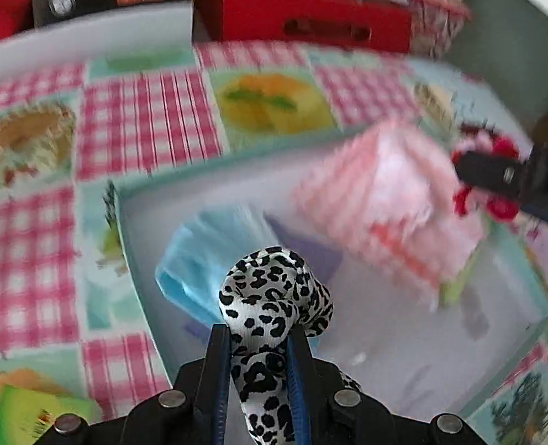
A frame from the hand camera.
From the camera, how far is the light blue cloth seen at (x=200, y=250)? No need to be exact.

0.17 metres

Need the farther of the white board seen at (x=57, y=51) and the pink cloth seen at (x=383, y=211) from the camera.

the white board

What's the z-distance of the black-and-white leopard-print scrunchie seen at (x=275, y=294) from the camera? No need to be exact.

0.12 metres

